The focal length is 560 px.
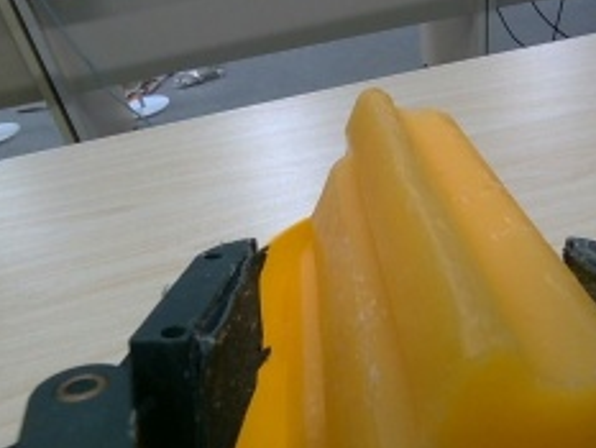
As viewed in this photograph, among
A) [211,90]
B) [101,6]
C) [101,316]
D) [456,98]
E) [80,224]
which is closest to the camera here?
[101,316]

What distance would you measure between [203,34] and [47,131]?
2.444 ft

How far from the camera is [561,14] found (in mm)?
1581

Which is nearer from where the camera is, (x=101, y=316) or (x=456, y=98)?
(x=101, y=316)

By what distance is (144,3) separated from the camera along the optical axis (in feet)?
4.363

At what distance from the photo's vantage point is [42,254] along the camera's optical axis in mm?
291

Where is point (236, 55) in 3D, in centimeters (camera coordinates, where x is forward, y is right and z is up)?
(143.9, -14.9, 42.5)

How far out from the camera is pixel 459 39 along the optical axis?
1589 millimetres

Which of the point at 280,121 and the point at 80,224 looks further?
the point at 280,121

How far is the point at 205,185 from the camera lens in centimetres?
32.3

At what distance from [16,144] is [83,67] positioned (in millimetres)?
586

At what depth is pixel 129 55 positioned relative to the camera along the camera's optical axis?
1388 mm

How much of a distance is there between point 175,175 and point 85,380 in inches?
10.95

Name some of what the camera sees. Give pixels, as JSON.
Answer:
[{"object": "single orange block", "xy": [425, 354]}]

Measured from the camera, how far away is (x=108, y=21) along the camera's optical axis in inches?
52.56

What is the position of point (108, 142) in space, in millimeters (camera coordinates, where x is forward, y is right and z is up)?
(394, -126, 55)

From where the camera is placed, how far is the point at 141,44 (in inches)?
54.29

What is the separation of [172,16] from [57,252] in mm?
1190
